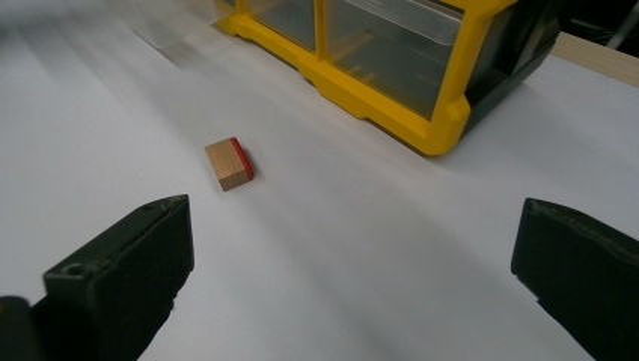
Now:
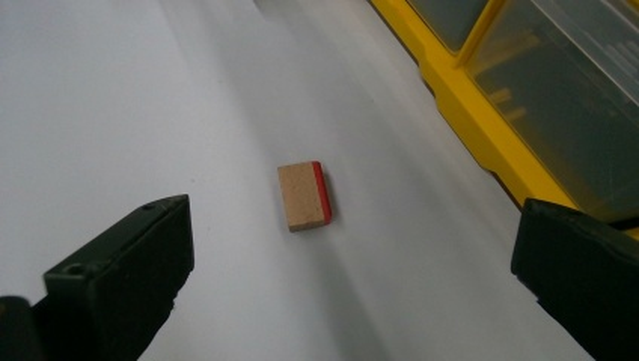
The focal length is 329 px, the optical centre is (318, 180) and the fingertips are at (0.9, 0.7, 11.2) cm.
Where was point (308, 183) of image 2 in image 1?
[229, 151]
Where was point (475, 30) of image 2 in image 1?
[318, 30]
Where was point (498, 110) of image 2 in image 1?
[355, 77]
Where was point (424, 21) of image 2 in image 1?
[291, 41]
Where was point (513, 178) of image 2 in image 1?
[381, 115]
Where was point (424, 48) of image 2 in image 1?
[296, 56]
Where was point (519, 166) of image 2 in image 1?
[380, 105]
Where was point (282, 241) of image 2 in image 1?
[219, 199]
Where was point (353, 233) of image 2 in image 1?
[274, 181]
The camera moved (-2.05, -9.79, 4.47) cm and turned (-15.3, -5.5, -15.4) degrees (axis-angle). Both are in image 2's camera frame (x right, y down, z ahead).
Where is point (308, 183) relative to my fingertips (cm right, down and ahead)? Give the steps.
Same point in image 1: (229, 151)
Lens distortion: small
With the camera's turn undone = (229, 151) rotated by (15.3, 5.5, 15.4) degrees = (280, 40)
Parallax in y = 40 - 183 = -143 px
Pixels from centre = 40 - 180 = -140 px
Depth = (focal length · move down - pixels from centre · move ahead) / parallax = (329 · (-9.79) - (-140) · 4.47) / (-143) = (-3220.91 - (-625.8)) / (-143) = -2595.11 / (-143) = 18.1 cm
Right of the camera = (x - centre x) · depth / focal length = (308 - 318) · 18.1 / 329 = -0.6 cm
Down from the camera = (y - centre y) · depth / focal length = (183 - 180) · 18.1 / 329 = 0.2 cm
From the fingertips = (right, down, depth) - fingertips = (-0.6, 0.2, 18.1) - (0.9, 0.7, 11.2) = (-1.5, -0.5, 6.9) cm
Between the fingers? no
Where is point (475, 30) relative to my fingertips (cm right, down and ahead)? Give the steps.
Same point in image 1: (318, 30)
Lens distortion: small
With the camera's turn undone = (318, 30) rotated by (15.3, 5.5, 15.4) degrees = (414, -84)
Parallax in y = -84 - 30 = -114 px
Pixels from centre = -84 - 180 = -264 px
Depth = (focal length · move down - pixels from centre · move ahead) / parallax = (329 · (-9.79) - (-264) · 4.47) / (-114) = (-3220.91 - (-1180.08)) / (-114) = -2040.83 / (-114) = 17.9 cm
Right of the camera = (x - centre x) · depth / focal length = (475 - 318) · 17.9 / 329 = 8.5 cm
Down from the camera = (y - centre y) · depth / focal length = (30 - 180) · 17.9 / 329 = -8.2 cm
From the fingertips = (right, down, depth) - fingertips = (8.5, -8.2, 17.9) - (0.9, 0.7, 11.2) = (7.6, -8.9, 6.7) cm
Between the fingers? no
